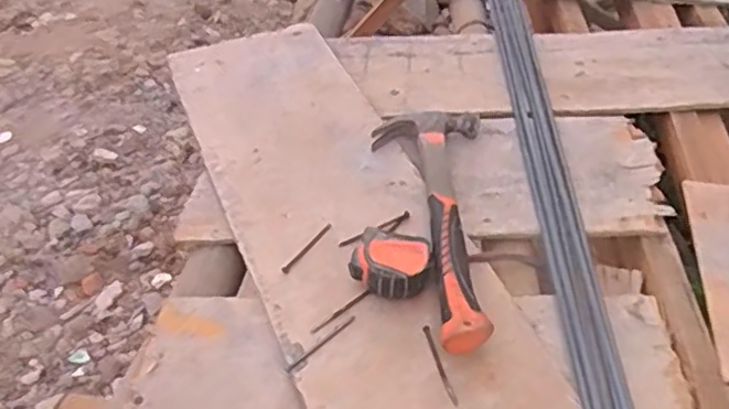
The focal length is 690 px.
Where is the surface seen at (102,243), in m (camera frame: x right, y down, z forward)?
(-0.777, 0.114, 2.078)

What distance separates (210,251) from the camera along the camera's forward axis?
0.71 meters

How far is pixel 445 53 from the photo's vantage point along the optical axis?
96.1cm

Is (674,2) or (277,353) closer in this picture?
(277,353)

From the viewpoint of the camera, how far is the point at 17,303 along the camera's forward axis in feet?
6.28

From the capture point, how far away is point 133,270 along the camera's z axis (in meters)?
1.99

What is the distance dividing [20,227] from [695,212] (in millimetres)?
1986

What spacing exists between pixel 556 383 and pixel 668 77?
0.52 m

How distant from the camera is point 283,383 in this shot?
56.9 cm

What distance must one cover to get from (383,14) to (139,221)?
3.639 ft

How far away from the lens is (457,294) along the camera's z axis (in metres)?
0.58

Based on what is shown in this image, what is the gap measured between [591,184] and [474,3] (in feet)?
1.54

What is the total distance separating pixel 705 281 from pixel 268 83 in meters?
0.58

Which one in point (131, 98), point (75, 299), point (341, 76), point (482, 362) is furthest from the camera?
point (131, 98)

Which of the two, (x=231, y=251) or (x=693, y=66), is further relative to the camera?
(x=693, y=66)

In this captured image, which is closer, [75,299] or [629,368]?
[629,368]

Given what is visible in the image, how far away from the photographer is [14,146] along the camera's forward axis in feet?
7.80

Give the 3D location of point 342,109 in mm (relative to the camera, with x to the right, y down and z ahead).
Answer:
(-27, -117, 851)

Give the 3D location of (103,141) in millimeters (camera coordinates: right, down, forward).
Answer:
(-914, -221, 2453)

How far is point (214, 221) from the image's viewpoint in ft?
2.37

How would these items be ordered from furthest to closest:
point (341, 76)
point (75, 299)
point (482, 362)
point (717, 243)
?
point (75, 299)
point (341, 76)
point (717, 243)
point (482, 362)

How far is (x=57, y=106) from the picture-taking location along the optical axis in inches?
100.84

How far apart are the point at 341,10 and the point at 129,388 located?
768 mm
